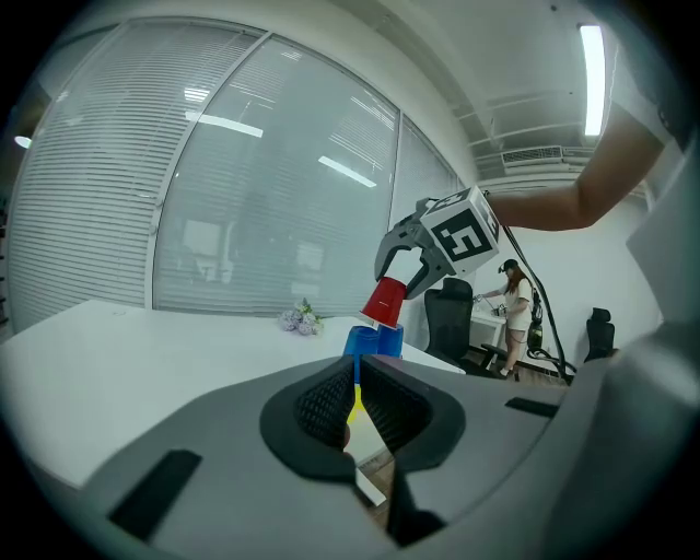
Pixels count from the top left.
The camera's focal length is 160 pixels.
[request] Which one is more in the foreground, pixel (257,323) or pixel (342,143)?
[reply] Pixel (257,323) is in front.
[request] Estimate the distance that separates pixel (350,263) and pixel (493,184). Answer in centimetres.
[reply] approx 295 centimetres
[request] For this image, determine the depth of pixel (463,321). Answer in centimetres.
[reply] It's about 119 centimetres away.
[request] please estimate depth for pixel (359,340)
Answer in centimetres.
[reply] 24 centimetres or so.
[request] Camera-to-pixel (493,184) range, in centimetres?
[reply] Approximately 199 centimetres.
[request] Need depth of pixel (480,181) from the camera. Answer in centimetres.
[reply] Roughly 217 centimetres.
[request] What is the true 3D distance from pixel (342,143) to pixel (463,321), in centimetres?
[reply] Straight line: 152 centimetres.
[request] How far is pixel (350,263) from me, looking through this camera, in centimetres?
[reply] Pixel (350,263) sits about 86 centimetres away.
